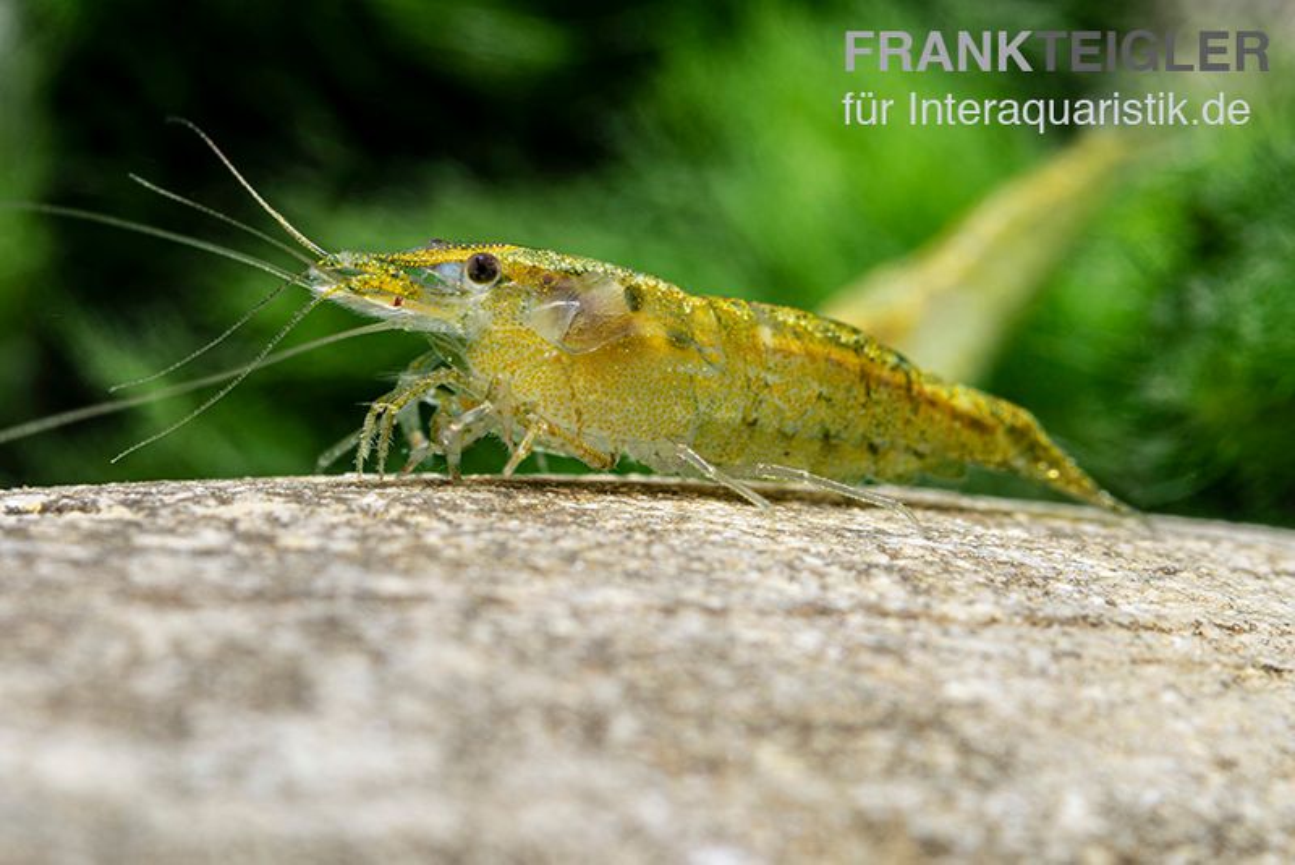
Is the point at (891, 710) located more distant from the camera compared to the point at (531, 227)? no
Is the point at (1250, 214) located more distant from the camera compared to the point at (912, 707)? yes
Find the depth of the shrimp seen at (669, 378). about 56 mm
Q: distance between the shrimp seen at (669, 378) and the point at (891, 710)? about 18 mm
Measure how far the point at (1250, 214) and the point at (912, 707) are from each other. about 41 mm
